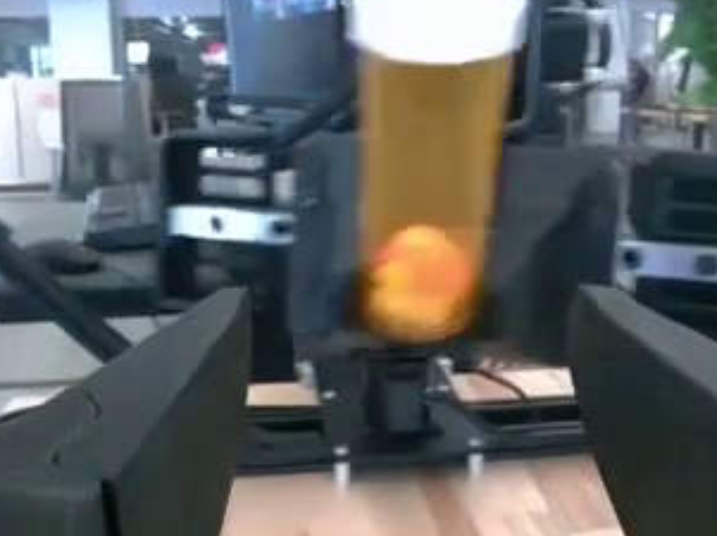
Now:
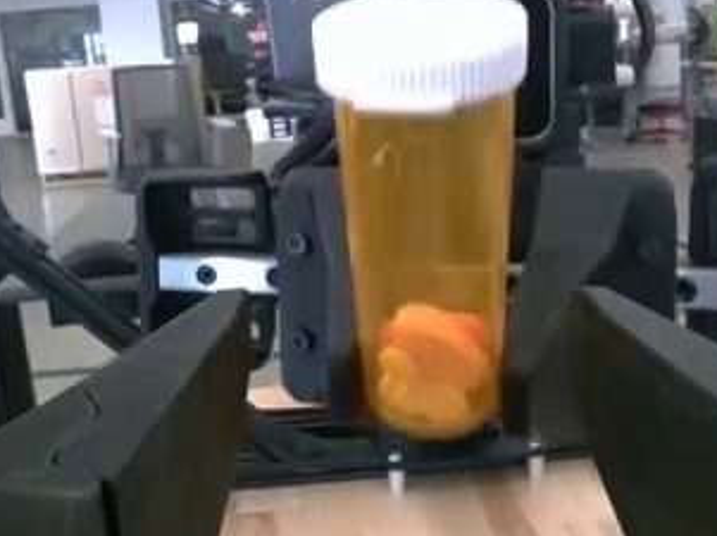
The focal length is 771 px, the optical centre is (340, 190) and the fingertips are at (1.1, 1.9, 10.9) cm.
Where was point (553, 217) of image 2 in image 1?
[523, 188]
